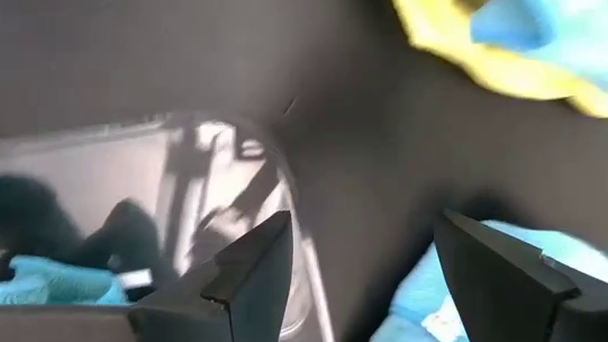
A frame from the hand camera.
Reading the photo left to right like a line of English text, do you come to the yellow cloth near (429, 24) before or after the photo's centre? After
If this photo were flipped vertically, which side would the teal towel near (50, 282) be on, right or left? Left
